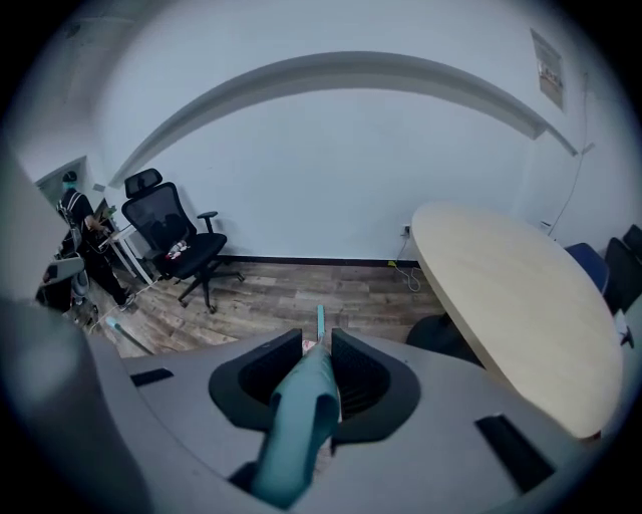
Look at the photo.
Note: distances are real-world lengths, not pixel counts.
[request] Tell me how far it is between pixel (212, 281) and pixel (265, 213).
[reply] 923 millimeters
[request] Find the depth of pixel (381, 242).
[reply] 1185 millimeters
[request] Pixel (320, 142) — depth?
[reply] 799 millimeters
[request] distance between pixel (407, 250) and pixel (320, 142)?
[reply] 1065 millimeters
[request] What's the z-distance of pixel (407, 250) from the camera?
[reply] 1190 millimeters
